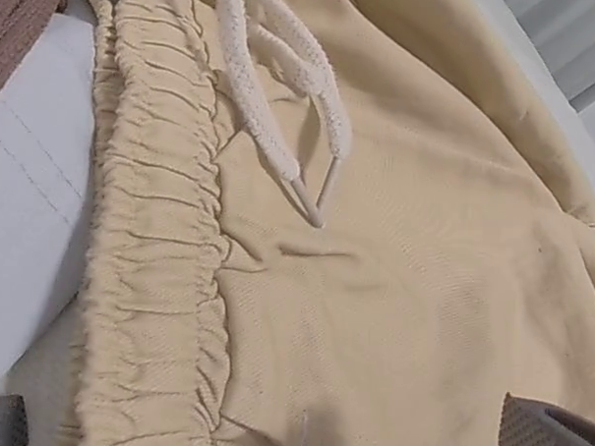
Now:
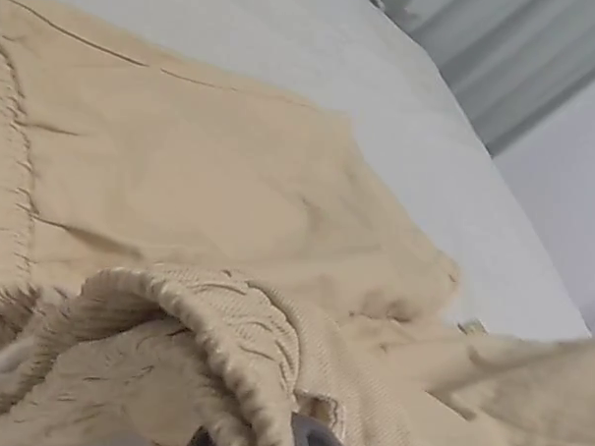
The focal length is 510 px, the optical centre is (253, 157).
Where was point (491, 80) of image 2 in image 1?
[570, 33]
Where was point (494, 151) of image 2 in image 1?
[576, 106]
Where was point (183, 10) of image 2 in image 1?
out of view
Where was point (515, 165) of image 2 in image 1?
out of view
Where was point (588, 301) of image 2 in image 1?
out of view
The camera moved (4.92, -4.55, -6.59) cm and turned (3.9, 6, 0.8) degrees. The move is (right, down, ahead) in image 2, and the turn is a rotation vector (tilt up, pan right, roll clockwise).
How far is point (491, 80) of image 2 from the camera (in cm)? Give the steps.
In image 1: (570, 33)
Lens distortion: too large to triangulate
Depth by eye ≈ 185.4 cm
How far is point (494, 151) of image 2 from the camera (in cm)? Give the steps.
In image 1: (576, 106)
Lens distortion: too large to triangulate
Depth by eye ≈ 221.4 cm
